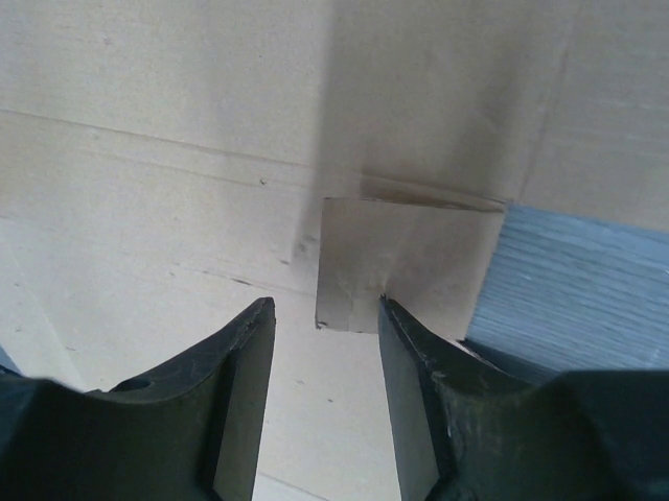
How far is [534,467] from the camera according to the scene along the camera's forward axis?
42 millimetres

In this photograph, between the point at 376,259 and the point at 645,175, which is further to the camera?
the point at 376,259

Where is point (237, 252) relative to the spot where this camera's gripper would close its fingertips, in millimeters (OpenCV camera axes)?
(-38, -19, 31)

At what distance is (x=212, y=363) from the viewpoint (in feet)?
0.284

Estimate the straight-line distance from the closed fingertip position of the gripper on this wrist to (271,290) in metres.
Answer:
0.043

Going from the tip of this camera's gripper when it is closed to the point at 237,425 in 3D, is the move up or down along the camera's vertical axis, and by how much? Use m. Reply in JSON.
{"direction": "down", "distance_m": 0.021}

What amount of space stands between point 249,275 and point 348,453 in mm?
130

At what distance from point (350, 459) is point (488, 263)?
16.3 centimetres

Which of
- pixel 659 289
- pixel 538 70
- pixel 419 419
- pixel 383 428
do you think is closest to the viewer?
pixel 419 419

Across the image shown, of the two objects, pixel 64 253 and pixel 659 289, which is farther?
pixel 64 253

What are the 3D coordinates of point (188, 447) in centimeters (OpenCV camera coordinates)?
(-2.1, 2.9, 6.2)

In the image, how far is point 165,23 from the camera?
0.134 metres

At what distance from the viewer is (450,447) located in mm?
61

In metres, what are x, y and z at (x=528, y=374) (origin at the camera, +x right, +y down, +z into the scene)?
(0.079, 0.047, 0.161)

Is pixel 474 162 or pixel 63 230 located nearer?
pixel 474 162

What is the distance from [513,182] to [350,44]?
6.3cm

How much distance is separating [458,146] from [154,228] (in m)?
0.139

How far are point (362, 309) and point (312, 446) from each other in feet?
0.454

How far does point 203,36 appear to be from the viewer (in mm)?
132

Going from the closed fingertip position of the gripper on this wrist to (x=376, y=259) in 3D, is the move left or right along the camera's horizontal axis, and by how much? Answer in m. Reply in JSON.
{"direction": "right", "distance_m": 0.019}

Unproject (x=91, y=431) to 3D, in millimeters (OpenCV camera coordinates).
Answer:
(-25, 19, 43)

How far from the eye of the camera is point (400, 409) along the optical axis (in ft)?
0.336

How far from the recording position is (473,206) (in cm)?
13.1

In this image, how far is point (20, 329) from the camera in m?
0.310

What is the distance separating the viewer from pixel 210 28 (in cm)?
12.9

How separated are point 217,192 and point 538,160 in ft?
0.379

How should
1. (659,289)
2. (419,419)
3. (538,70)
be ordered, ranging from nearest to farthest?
1. (419,419)
2. (538,70)
3. (659,289)
